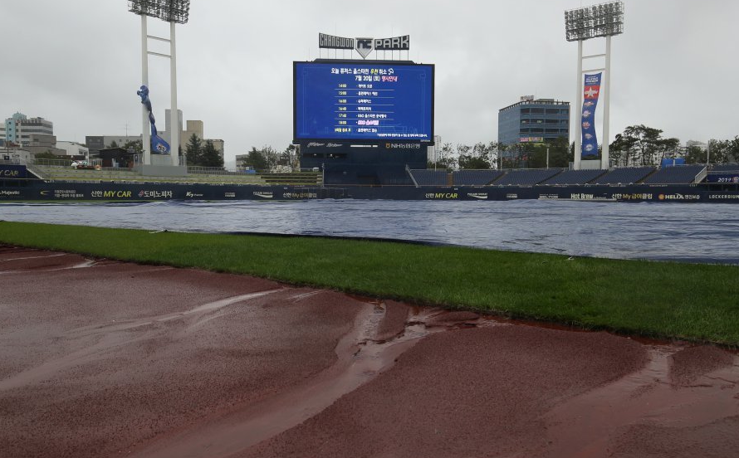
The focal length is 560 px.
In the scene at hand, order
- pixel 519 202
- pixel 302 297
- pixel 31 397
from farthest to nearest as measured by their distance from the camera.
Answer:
pixel 519 202 > pixel 302 297 > pixel 31 397

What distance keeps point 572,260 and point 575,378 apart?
508 centimetres

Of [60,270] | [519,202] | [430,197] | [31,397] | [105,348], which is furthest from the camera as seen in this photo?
[430,197]

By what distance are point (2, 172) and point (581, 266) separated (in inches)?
1756

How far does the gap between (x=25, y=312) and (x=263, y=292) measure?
259 centimetres

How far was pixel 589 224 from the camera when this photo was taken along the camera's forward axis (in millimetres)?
17510

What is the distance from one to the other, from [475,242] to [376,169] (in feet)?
131

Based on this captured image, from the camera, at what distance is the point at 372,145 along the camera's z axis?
5020 centimetres

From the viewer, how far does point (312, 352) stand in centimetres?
466

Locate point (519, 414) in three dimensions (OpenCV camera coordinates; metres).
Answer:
(0.90, 1.11, 3.33)

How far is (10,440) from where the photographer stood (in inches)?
120

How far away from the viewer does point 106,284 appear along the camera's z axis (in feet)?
25.5

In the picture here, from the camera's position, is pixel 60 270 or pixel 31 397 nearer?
pixel 31 397

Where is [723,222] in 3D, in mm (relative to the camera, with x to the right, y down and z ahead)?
(11378, -192, 18038)

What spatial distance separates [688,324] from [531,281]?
7.30ft

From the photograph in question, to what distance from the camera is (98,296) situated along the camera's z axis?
697 cm

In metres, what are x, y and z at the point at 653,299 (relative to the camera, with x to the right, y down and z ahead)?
(2.96, 0.73, 5.83)

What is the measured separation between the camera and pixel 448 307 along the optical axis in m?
6.03

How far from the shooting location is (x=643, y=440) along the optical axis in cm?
296

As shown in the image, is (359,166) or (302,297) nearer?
(302,297)

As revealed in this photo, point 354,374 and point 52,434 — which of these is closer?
point 52,434

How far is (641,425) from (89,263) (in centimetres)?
920

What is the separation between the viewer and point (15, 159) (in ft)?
247
